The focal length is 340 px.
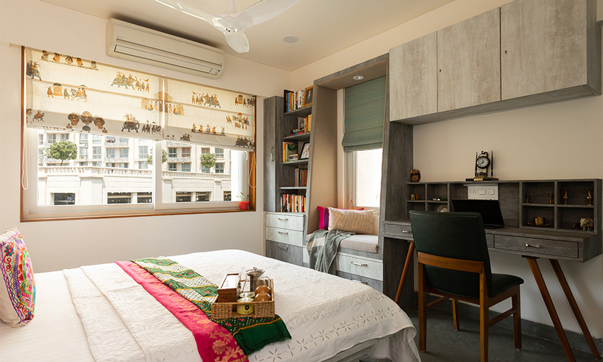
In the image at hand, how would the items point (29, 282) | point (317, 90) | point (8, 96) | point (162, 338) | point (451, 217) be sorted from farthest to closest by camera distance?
point (317, 90) → point (8, 96) → point (451, 217) → point (29, 282) → point (162, 338)

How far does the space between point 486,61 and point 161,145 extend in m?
3.26

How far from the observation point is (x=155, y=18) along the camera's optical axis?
333 centimetres

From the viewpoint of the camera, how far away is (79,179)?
3.34m

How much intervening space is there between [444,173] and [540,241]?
1.13 meters

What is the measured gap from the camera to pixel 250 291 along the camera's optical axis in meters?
1.61

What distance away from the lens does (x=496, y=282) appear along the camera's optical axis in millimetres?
2154

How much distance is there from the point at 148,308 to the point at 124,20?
121 inches

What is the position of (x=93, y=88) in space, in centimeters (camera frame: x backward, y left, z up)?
(-330, 203, 91)

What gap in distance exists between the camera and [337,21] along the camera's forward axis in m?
3.42

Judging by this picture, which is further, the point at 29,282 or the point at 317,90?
the point at 317,90

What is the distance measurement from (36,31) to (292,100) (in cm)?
263

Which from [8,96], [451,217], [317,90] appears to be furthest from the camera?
[317,90]

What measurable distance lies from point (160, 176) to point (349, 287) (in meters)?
2.73

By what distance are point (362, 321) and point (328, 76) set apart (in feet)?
9.18

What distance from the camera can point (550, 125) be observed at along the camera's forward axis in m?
2.54

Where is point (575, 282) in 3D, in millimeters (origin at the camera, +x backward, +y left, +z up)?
(-2391, -1941, -717)

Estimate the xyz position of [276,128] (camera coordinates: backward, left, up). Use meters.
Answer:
(-4.39, 0.32, 0.68)

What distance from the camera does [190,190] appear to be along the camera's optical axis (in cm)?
402

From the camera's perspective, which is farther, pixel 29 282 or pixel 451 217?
pixel 451 217

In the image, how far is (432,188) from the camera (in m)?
3.19

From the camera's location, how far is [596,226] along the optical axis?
2203 mm

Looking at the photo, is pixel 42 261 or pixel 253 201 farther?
pixel 253 201
